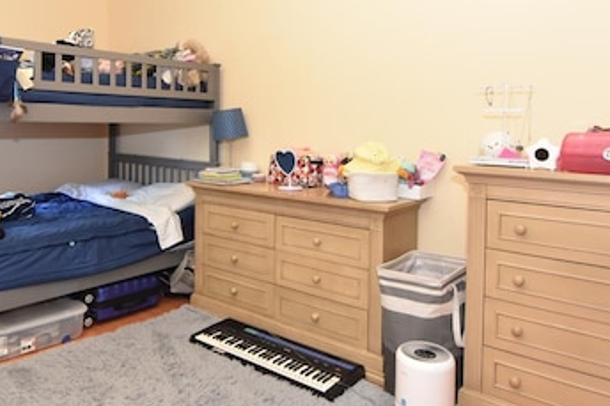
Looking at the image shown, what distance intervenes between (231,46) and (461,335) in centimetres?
250

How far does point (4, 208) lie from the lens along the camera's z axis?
3198 millimetres

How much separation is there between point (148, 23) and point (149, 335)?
2.71 meters

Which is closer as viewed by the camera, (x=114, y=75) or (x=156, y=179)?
(x=114, y=75)

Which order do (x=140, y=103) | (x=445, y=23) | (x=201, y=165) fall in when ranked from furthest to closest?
(x=201, y=165) > (x=140, y=103) > (x=445, y=23)

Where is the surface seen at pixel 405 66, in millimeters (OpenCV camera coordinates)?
(561, -791, 2957)

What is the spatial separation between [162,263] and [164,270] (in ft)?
0.42

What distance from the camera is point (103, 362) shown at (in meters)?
2.70

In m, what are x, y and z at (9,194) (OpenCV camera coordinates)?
(-2.36, -0.07, 3.91)

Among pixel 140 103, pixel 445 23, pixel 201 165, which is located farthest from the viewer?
pixel 201 165

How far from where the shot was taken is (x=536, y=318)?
2.24 m

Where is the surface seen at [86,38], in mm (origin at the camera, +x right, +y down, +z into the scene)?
(-1462, -1097, 3202)

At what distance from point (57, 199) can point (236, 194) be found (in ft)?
5.34

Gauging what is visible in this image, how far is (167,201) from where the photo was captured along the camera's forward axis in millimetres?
3594

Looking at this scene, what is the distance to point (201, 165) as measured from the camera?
13.5ft

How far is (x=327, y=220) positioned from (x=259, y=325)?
2.67 ft

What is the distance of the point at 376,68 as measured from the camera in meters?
3.06

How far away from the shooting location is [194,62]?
12.0ft

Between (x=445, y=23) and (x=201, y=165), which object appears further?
(x=201, y=165)

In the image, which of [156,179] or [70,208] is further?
[156,179]

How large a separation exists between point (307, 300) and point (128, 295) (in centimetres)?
126

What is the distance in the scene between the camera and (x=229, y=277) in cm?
329

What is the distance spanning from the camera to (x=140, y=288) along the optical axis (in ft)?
11.4
